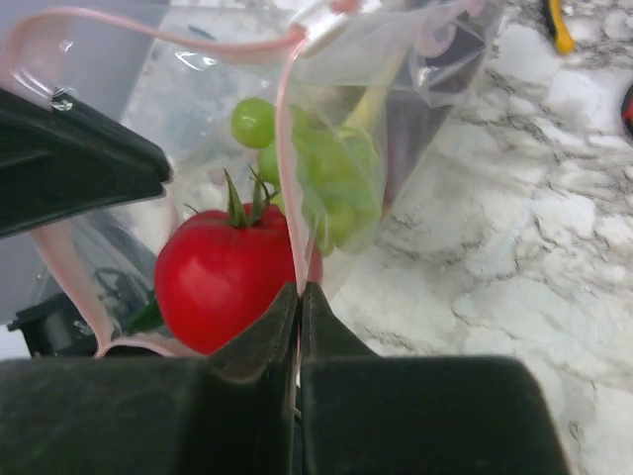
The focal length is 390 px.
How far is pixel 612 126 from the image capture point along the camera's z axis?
281 mm

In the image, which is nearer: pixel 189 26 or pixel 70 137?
pixel 70 137

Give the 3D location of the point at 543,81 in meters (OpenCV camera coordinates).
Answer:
(0.178, -0.125, 0.304)

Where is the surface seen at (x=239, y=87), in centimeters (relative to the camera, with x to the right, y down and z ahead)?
(-9.1, -17.4, 44.3)

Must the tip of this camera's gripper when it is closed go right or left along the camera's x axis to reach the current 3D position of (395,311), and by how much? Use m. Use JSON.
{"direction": "right", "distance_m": 0.074}

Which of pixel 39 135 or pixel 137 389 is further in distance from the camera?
pixel 39 135

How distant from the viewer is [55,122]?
119mm

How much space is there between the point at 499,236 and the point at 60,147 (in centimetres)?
29.7

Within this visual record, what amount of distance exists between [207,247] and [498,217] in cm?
24.6

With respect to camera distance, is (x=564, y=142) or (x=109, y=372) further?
(x=564, y=142)

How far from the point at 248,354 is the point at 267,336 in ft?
0.035

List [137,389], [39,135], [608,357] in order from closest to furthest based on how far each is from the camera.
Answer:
[137,389] → [39,135] → [608,357]

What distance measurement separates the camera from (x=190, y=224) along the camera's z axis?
172 mm

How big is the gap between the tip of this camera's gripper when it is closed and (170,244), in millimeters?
64

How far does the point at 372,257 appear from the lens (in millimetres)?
359

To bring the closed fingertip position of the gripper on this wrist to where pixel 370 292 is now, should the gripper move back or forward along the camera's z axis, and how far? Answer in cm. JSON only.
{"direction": "forward", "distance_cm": 20.9}

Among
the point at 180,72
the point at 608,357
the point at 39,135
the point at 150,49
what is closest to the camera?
the point at 39,135

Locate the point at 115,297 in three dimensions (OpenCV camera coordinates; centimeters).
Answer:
(-27.1, 7.7, 51.2)

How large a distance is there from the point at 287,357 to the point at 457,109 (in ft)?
1.022

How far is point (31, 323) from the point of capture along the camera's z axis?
0.351 meters

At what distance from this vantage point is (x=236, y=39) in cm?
45.8

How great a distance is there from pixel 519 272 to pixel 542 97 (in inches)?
5.50

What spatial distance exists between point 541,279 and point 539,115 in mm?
129

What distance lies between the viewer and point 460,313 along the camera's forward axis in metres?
0.321

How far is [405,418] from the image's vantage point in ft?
0.101

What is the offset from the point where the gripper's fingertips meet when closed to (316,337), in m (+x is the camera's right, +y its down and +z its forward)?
(0.005, 0.003, -0.059)

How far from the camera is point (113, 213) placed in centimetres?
54.3
